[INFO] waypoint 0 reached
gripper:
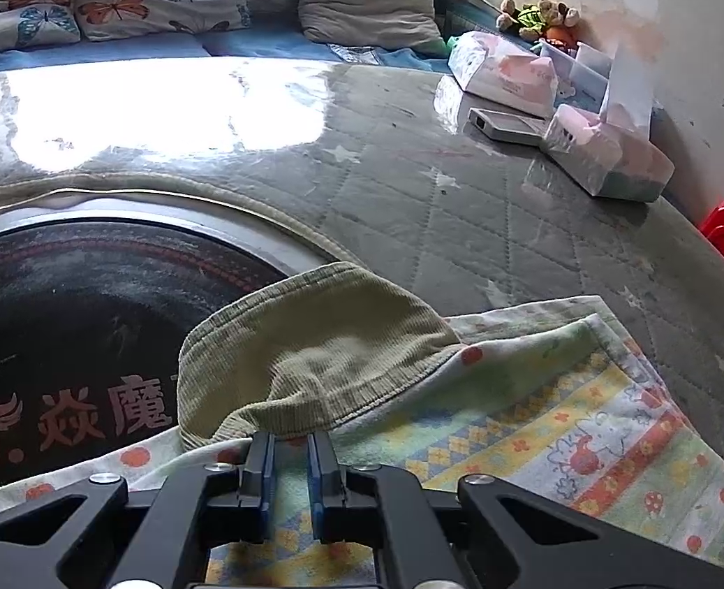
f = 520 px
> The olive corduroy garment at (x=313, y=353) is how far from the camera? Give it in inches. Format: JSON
{"value_in": 7.8}
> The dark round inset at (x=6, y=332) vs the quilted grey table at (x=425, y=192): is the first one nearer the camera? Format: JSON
{"value": true}
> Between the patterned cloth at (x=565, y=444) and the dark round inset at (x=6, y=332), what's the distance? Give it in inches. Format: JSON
{"value_in": 9.1}
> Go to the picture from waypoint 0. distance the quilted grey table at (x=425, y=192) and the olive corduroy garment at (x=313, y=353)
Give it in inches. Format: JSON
{"value_in": 7.2}
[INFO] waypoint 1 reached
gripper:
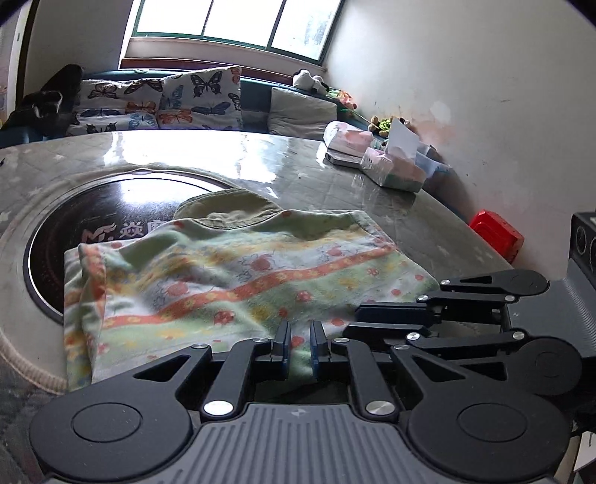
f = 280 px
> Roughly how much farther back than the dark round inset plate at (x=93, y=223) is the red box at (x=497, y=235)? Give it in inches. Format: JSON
{"value_in": 38.4}
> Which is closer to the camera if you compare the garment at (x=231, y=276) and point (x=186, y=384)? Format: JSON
{"value": "point (x=186, y=384)"}
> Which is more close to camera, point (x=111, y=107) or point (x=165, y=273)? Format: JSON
{"value": "point (x=165, y=273)"}
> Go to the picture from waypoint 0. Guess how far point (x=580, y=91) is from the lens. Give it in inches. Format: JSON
{"value_in": 62.4}
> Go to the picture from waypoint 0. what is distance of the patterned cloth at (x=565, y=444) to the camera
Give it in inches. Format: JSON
{"value_in": 7.6}
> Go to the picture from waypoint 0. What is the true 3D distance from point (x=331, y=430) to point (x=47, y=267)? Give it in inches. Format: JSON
{"value_in": 5.8}
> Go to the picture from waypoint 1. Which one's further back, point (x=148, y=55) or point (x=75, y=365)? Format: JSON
{"value": "point (x=148, y=55)"}
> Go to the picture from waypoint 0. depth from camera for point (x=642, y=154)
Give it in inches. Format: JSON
{"value_in": 17.2}
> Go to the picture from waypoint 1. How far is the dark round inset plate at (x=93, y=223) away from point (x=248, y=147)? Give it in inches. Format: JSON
{"value_in": 13.2}
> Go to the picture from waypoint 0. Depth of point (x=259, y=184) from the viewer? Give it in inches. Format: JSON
{"value_in": 11.5}
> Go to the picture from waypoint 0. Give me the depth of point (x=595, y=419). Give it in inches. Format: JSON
{"value_in": 8.1}
